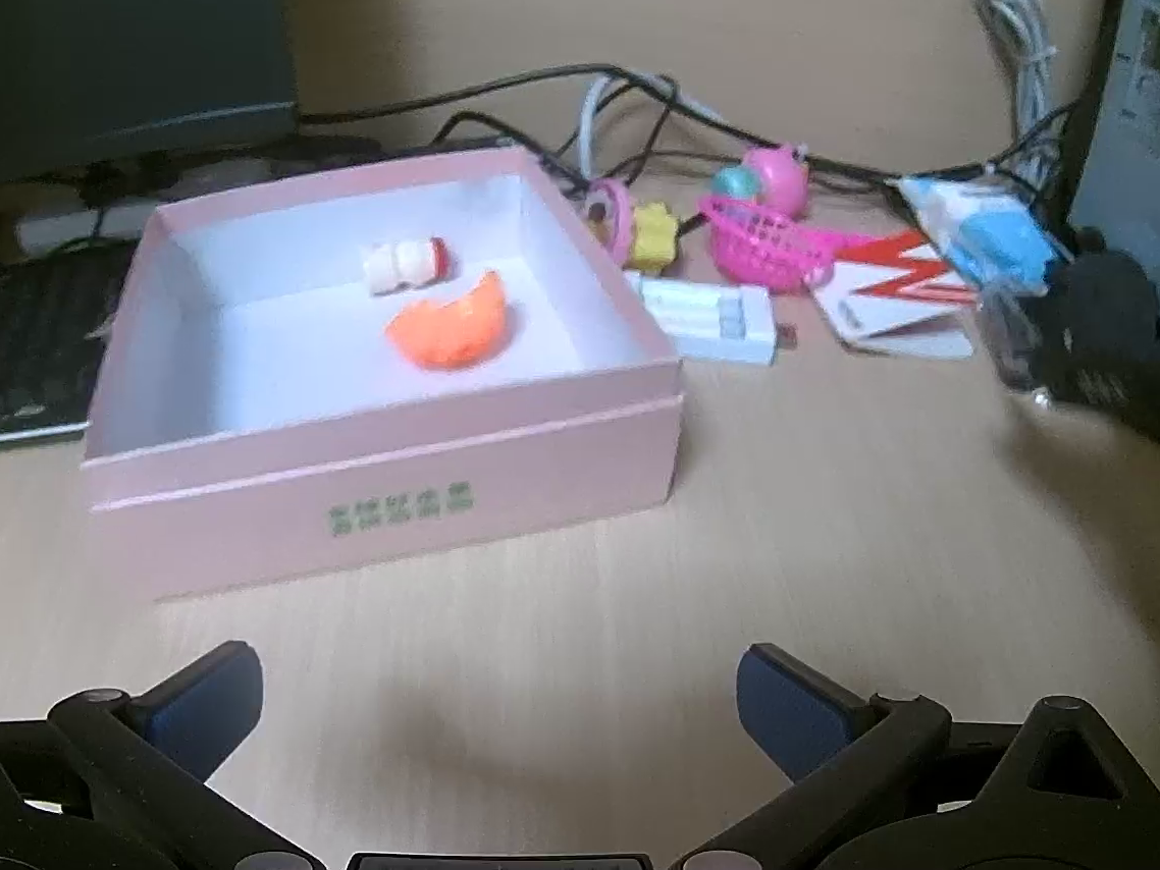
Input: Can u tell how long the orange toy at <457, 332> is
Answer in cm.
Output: Probably 5.1 cm.
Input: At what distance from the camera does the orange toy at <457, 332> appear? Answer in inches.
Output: 13.1 in, roughly.
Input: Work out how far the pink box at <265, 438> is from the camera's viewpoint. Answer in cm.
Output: Around 22.5 cm.
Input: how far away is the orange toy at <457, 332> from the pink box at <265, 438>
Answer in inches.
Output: ~5.1 in
